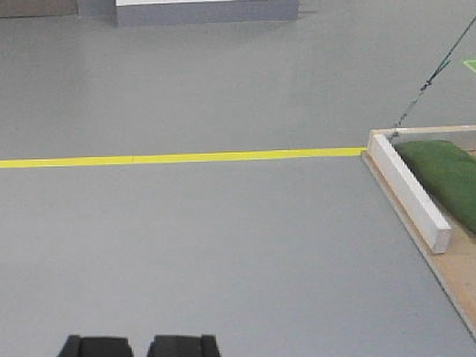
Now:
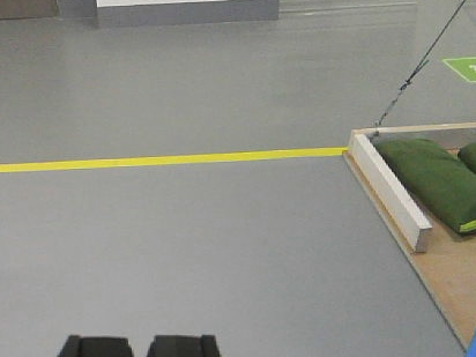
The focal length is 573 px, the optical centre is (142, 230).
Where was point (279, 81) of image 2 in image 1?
[297, 81]
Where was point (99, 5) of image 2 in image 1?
[119, 3]
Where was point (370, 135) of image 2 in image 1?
[389, 136]
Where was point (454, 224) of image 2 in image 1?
[473, 226]
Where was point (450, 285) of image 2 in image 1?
[468, 287]
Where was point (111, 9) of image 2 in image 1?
[130, 8]
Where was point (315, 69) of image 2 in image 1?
[335, 70]
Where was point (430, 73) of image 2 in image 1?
[451, 74]
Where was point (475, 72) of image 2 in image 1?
out of view
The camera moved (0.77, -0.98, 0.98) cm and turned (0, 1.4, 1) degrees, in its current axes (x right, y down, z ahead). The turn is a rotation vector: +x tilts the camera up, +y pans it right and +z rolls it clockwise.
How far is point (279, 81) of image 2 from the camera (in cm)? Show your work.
Same point in image 1: (297, 81)
Lens distortion: small
Corrected for the turn = (297, 81) rotated by (0, -1.4, -1) degrees = (279, 79)
Disparity in y = 79 - 81 = -2 px, too small to triangulate
Estimated depth ≈ 240.8 cm
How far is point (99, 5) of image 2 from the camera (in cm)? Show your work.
Same point in image 1: (119, 3)
Lens distortion: small
Corrected for the turn = (119, 3) rotated by (0, -1.4, -1) degrees = (101, 3)
Disparity in x = 101 - 99 = 2 px, too small to triangulate
Estimated depth ≈ 301.2 cm
